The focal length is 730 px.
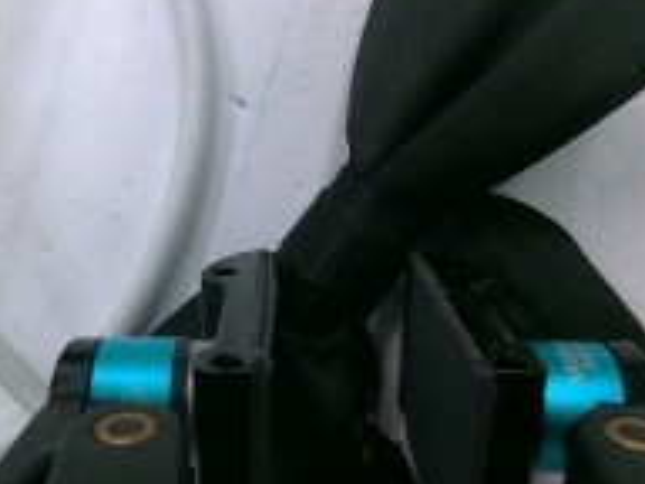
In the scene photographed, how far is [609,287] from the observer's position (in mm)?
99

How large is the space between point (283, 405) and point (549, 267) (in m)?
0.04

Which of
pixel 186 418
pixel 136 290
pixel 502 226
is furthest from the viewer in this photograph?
pixel 136 290

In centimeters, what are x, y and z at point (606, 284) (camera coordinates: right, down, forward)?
(3.8, 0.6, 10.0)

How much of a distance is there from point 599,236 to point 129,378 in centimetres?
7.1

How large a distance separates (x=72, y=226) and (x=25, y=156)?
0.02 m

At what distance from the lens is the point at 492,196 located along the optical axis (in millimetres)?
96

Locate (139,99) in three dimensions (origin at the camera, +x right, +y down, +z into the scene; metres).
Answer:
(-0.032, -0.025, 0.126)

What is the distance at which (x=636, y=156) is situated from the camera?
0.11 m

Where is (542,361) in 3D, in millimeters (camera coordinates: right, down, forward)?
(21, 12, 72)

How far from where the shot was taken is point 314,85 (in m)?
0.12

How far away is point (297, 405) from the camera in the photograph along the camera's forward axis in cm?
8.9

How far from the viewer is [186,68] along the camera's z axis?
0.403ft

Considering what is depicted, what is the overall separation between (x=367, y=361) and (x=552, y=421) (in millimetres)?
30

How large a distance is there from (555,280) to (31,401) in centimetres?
9.0

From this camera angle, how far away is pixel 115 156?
0.13m

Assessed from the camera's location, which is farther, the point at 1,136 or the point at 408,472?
the point at 1,136

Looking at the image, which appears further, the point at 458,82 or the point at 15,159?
the point at 15,159

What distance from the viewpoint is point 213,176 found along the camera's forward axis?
0.12 meters

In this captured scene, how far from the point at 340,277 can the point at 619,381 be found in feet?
0.11

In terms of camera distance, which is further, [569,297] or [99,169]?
[99,169]

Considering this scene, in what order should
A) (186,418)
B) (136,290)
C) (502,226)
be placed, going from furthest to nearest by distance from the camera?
1. (136,290)
2. (502,226)
3. (186,418)

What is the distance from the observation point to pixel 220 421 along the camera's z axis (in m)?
0.07
